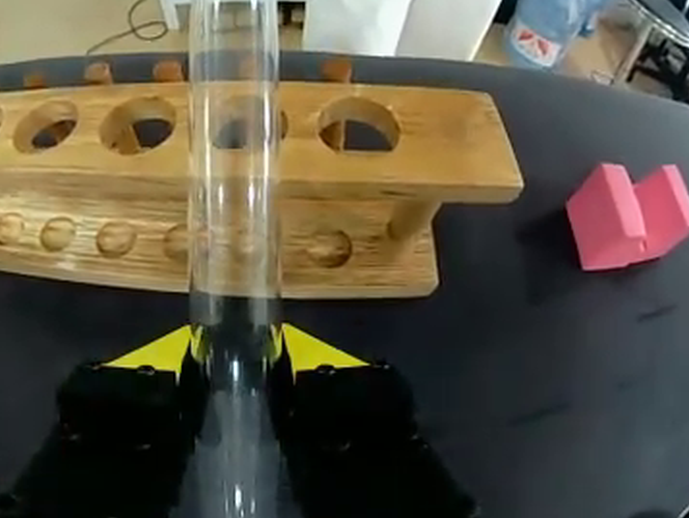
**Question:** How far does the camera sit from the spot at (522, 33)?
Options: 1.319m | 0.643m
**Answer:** 1.319m

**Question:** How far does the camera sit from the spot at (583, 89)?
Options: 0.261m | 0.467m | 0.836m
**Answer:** 0.261m

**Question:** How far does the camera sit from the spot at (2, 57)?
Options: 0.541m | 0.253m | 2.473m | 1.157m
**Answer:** 1.157m

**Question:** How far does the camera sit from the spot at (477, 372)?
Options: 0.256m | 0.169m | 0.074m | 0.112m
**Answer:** 0.169m

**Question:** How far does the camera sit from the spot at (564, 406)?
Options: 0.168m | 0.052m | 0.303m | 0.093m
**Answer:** 0.168m

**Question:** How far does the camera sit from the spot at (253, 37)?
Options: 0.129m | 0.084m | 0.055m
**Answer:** 0.084m

